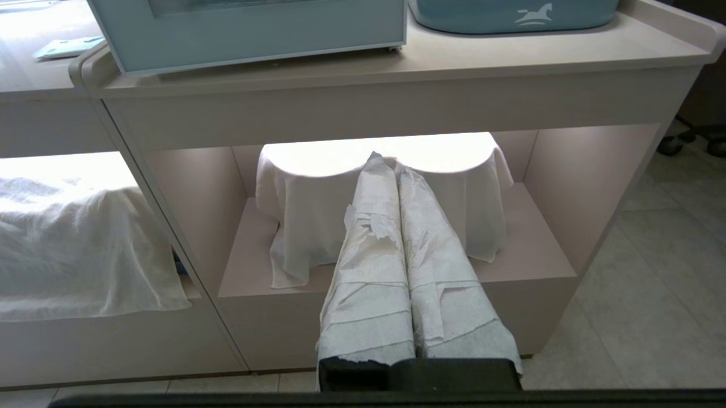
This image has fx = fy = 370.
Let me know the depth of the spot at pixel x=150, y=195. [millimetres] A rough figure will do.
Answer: 628
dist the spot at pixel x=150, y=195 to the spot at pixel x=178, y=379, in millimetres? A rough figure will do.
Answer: 730
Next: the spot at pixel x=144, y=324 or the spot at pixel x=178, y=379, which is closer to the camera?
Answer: spot at pixel x=144, y=324
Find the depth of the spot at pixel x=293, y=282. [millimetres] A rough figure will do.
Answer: 840
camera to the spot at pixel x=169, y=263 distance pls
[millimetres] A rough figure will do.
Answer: 831
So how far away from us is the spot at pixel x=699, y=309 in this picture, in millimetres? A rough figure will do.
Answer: 1212
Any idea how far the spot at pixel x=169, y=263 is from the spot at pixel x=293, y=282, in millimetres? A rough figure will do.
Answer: 284
